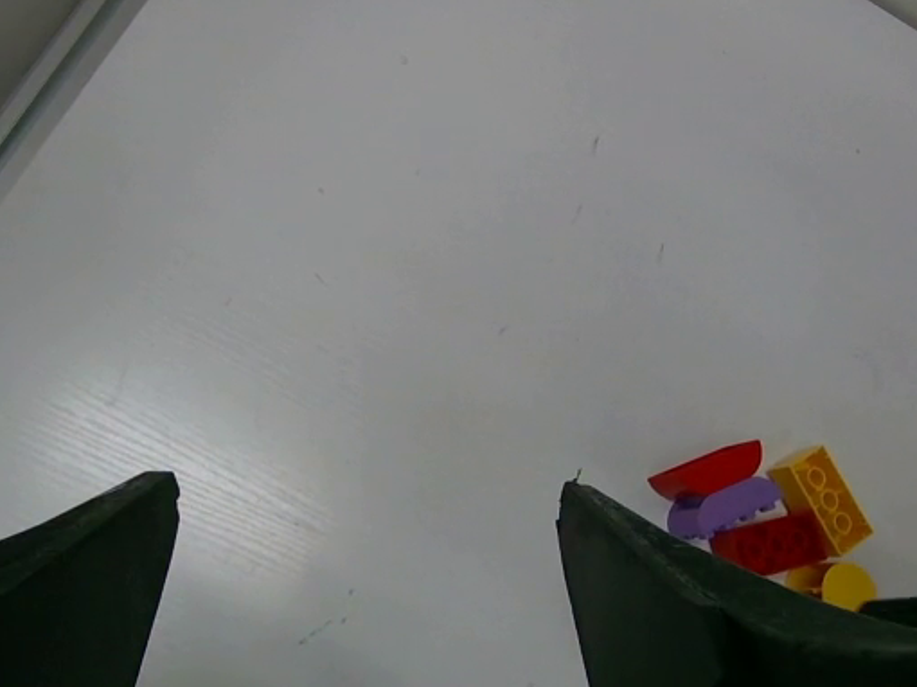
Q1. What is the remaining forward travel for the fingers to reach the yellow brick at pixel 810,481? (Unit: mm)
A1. approximately 173 mm

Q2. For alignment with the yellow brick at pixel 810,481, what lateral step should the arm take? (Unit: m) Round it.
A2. 0.27 m to the right

